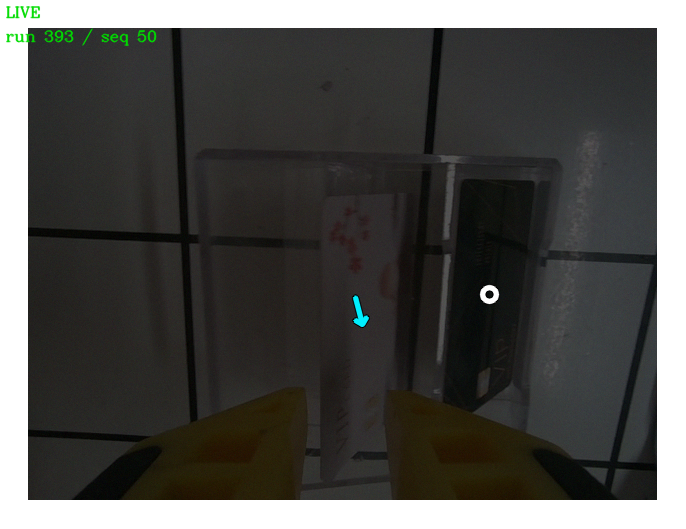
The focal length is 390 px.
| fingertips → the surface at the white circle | 0.07 meters |
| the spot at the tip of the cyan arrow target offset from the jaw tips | Right by 0.01 meters; up by 0.00 meters; forward by 0.03 meters |
